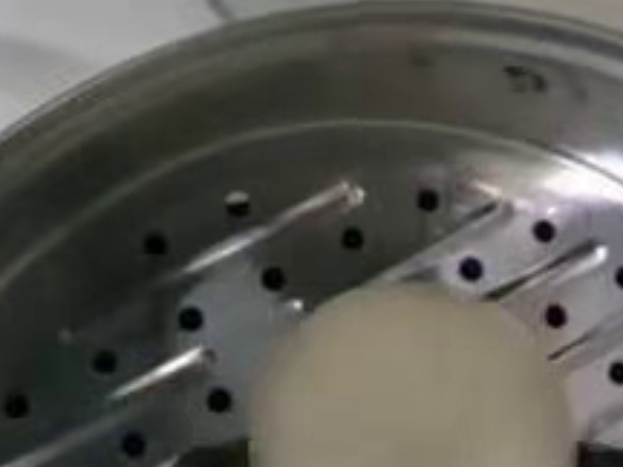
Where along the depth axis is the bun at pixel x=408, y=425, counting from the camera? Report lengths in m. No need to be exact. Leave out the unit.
0.21
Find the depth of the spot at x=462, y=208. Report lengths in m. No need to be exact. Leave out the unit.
0.26
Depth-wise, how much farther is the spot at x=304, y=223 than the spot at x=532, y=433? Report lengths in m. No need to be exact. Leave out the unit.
0.05
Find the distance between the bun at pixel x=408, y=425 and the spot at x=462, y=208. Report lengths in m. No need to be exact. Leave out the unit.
0.07
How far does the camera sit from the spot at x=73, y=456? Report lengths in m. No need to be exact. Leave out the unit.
0.25
